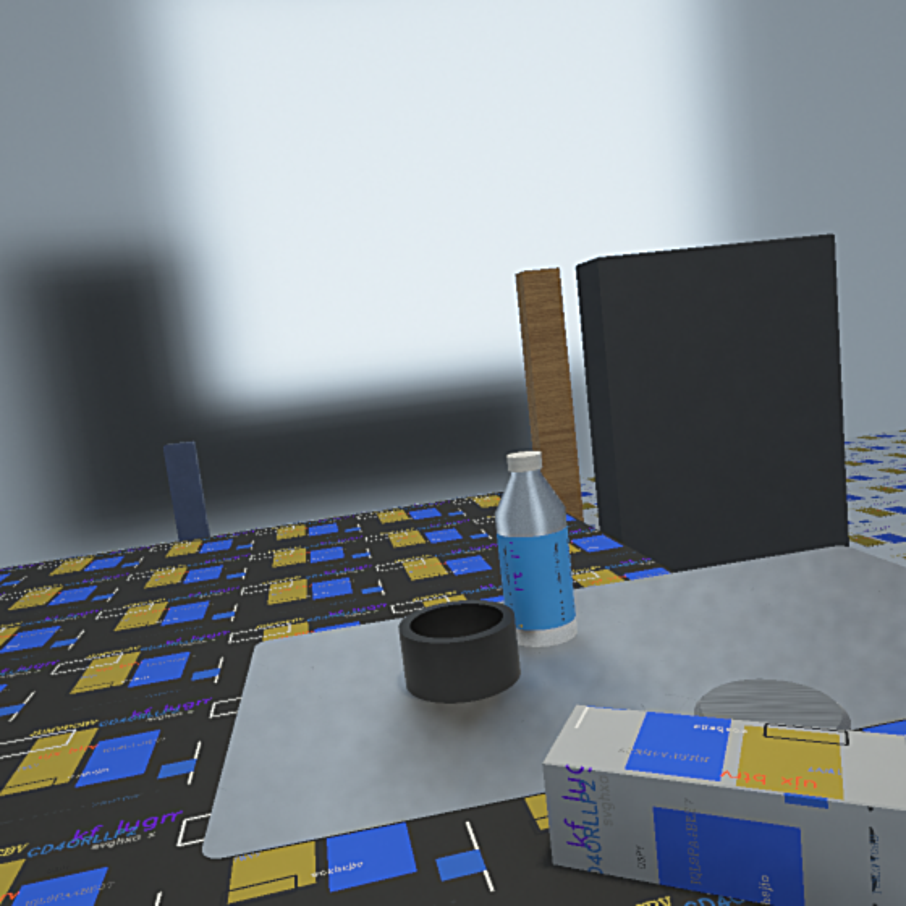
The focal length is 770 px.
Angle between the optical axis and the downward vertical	82 deg
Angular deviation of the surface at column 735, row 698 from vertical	90 deg
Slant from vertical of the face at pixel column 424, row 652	0 deg
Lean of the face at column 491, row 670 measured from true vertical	0 deg
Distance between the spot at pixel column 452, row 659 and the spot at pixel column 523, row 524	14 centimeters
